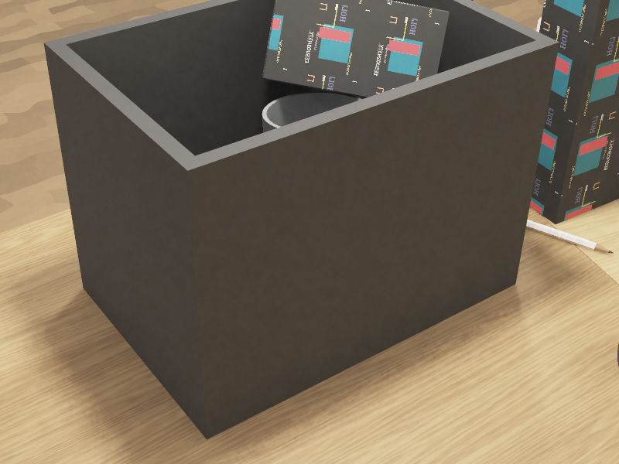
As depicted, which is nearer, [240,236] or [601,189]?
[240,236]

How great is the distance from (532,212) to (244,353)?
1.210ft

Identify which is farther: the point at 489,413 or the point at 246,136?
the point at 246,136

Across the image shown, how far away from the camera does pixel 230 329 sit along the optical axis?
0.62m

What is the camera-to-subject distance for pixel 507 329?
2.497ft

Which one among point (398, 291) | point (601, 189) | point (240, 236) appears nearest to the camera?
point (240, 236)

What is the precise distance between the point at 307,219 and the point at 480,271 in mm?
209

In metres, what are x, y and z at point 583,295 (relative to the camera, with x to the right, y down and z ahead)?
(0.227, 0.052, 0.797)

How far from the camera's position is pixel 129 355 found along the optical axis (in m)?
0.73

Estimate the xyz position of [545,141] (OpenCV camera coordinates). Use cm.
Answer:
(20.9, -8.0, 85.3)

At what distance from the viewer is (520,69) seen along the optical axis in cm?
66.7

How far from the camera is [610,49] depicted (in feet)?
2.58

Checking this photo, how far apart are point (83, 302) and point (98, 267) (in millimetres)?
55

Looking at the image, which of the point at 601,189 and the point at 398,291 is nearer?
the point at 398,291

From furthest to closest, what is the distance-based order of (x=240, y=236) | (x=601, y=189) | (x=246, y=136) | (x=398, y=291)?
(x=601, y=189)
(x=246, y=136)
(x=398, y=291)
(x=240, y=236)

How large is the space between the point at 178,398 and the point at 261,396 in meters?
0.06

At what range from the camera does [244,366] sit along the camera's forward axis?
650 millimetres

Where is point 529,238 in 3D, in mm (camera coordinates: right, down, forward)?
(197, 6, 860)

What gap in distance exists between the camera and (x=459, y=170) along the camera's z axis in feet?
2.24

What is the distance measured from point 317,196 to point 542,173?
0.33 metres

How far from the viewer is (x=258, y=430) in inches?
26.47

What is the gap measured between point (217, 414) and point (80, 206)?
0.630 feet

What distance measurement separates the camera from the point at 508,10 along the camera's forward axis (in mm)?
2960
